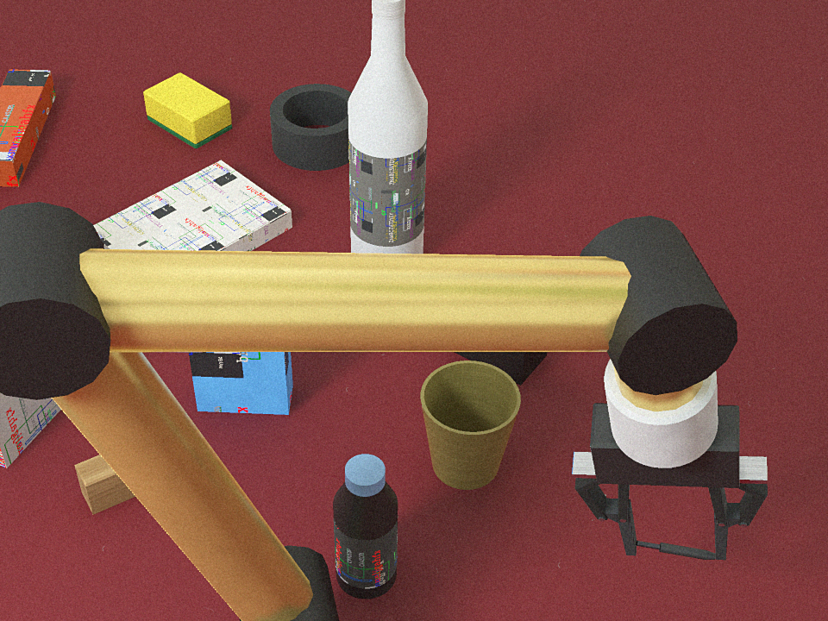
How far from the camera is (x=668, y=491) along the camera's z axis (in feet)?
3.470

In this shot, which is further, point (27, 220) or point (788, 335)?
point (788, 335)

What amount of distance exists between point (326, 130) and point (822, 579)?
70.4cm

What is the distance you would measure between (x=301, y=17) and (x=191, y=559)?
103.0 cm

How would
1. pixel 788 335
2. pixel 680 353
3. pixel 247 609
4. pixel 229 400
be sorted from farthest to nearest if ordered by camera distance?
pixel 788 335 → pixel 229 400 → pixel 247 609 → pixel 680 353

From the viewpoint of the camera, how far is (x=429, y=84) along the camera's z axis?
1.514 metres

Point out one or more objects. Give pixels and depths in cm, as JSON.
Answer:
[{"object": "book", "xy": [199, 216], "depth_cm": 128.1}, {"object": "plug", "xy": [679, 550], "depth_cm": 90.7}]

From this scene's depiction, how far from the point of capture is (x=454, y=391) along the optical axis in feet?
3.474

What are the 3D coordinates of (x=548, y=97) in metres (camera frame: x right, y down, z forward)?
(0.166, -0.262, 1.499)

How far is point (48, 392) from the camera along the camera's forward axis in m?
0.605

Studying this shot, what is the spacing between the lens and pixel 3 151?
1.335 meters

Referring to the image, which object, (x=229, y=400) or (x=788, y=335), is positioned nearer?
(x=229, y=400)

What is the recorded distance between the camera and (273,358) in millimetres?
1062

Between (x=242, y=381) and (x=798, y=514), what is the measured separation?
0.497 m

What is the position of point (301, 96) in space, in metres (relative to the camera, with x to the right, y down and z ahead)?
(-0.131, -0.250, 1.413)

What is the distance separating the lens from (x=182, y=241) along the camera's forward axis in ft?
4.100

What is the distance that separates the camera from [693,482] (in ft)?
2.597

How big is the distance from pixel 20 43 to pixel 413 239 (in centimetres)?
66.4
